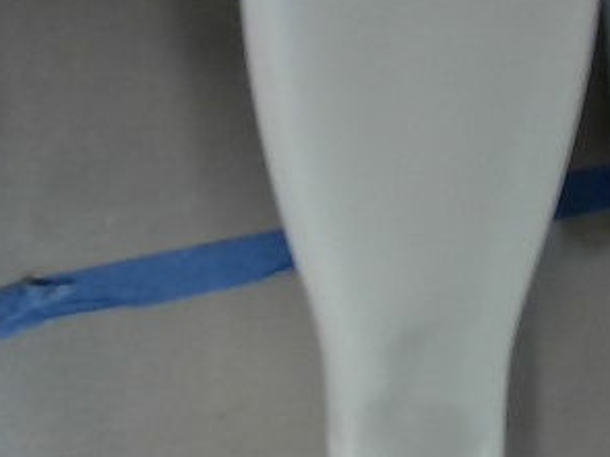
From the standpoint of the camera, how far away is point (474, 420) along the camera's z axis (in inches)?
4.94

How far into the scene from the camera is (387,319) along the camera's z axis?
0.407 feet

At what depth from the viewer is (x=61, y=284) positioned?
0.579 ft

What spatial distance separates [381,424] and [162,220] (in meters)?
0.069

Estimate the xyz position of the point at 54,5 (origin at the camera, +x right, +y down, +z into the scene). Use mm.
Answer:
(-41, -36, 161)

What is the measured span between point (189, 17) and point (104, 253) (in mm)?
45

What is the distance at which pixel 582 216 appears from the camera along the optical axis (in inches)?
7.84

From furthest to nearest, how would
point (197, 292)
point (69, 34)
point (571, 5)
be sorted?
point (197, 292), point (69, 34), point (571, 5)

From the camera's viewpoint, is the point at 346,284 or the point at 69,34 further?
the point at 69,34

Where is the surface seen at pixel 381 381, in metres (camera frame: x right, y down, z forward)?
(0.010, 0.020, 0.125)

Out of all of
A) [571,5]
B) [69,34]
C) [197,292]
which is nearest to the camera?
[571,5]

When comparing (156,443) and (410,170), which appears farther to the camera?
(156,443)

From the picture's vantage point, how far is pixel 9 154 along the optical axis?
167 millimetres

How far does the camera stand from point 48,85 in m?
0.165

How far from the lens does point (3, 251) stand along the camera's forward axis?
17.2cm

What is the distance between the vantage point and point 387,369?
125mm

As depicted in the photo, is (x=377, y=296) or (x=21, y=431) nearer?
(x=377, y=296)

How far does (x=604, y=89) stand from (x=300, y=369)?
8.2 centimetres

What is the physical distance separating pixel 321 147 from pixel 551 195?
1.24 inches

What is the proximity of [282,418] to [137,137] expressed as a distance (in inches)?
2.61

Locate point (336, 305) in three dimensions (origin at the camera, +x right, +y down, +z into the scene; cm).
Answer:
(0.4, 1.0, 12.6)

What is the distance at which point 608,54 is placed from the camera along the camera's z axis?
0.188 metres
